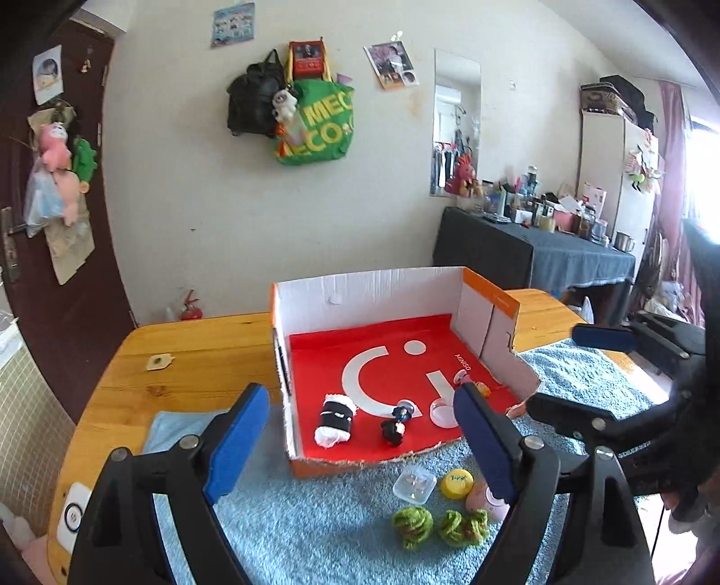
Prompt: Camera-to-fluffy blue towel at pixel (315, 531) range? Answer in a sentence.
Response: Looking through the camera, the fluffy blue towel at pixel (315, 531) is about 172 mm away.

Prompt: Check whether the distance from the camera to the red floor at pixel (387, 375) is below 200 mm.
Response: no

Prompt: How far away from the viewer does the black-and-white roll at pixel (336, 421) sit? Answer in a sentence.
Response: Along the camera's viewing axis, the black-and-white roll at pixel (336, 421) is 258 mm out.

